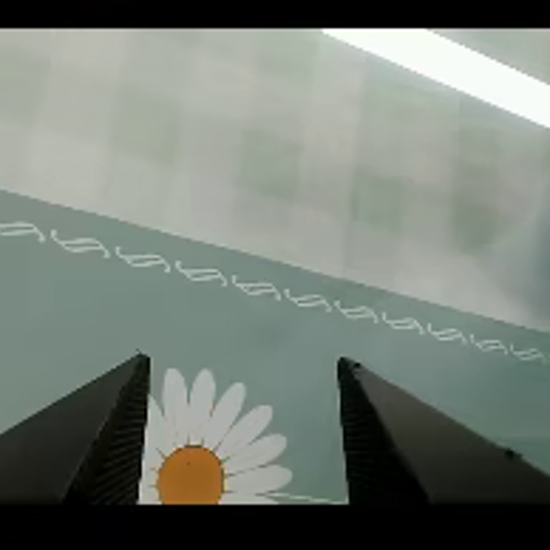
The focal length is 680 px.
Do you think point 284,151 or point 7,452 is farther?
point 284,151

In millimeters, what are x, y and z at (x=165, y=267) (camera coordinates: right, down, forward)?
(-61, -4, 378)

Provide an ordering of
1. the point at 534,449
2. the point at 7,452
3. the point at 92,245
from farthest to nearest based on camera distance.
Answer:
the point at 534,449 → the point at 92,245 → the point at 7,452

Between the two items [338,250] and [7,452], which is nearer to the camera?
[7,452]

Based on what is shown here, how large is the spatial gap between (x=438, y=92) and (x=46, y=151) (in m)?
0.275

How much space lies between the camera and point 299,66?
439 mm

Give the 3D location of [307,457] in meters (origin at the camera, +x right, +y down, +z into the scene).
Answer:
(0.019, 0.105, 0.393)

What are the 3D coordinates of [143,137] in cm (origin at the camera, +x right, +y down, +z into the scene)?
(-7.5, -7.8, 38.6)

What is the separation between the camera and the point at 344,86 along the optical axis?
17.79 inches

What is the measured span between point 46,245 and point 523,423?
1.079ft

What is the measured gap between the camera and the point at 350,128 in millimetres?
447

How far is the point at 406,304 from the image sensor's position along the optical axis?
0.442 meters

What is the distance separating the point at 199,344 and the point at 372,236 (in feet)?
0.450

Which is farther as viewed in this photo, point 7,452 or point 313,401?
point 313,401

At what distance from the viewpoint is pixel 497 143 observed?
0.500 m

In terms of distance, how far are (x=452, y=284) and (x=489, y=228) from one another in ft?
0.181

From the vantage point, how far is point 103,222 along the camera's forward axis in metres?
0.368

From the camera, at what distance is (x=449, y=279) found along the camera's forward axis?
0.460 meters

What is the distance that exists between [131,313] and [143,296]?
0.037 feet

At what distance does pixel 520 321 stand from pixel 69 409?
43.6cm

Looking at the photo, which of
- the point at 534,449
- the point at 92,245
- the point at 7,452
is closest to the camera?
the point at 7,452

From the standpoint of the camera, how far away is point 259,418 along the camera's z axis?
0.385 metres

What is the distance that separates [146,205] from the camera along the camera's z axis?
38.0 centimetres
